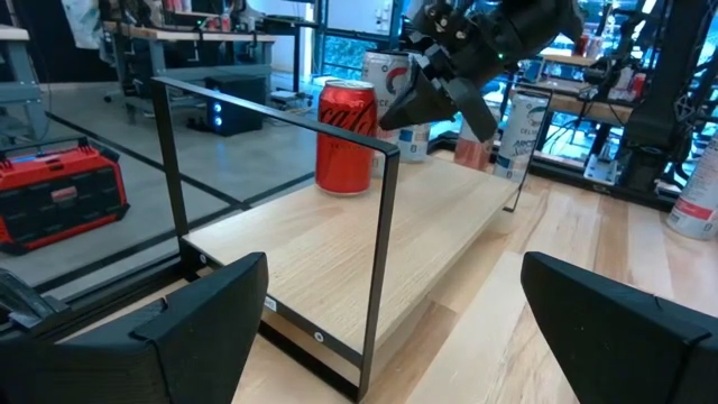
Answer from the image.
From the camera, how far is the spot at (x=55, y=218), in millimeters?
Roughly 1637 millimeters.
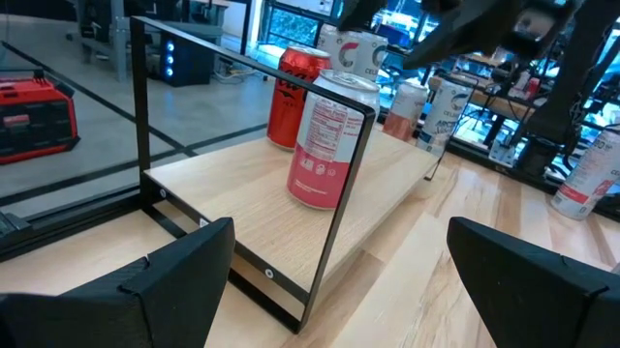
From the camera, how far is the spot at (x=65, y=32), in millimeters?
Roughly 3153 millimeters.
